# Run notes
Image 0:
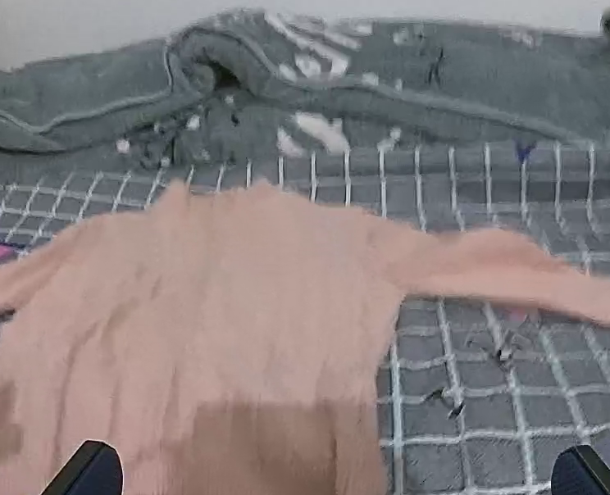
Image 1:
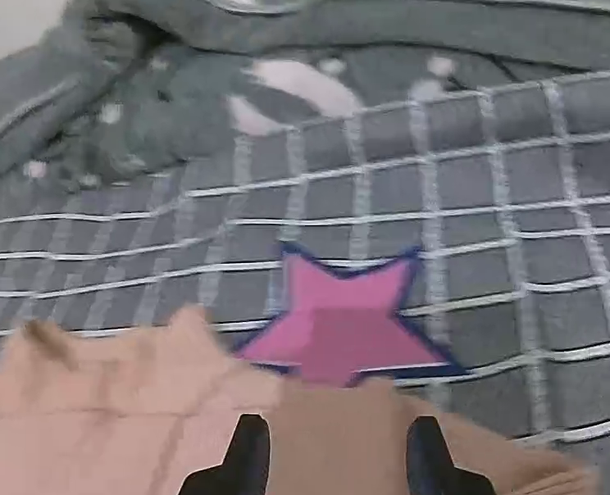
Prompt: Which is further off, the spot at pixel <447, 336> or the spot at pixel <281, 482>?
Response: The spot at pixel <447, 336>

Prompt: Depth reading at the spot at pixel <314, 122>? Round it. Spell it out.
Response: Thirty-four centimetres

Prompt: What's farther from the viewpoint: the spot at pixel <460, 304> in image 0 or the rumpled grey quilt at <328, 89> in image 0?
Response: The rumpled grey quilt at <328, 89> in image 0

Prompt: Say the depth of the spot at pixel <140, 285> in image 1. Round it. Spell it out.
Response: Thirty-two centimetres

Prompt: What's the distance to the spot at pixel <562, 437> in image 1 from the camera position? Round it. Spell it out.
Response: Sixteen centimetres

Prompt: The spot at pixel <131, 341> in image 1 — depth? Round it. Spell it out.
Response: Twenty-seven centimetres

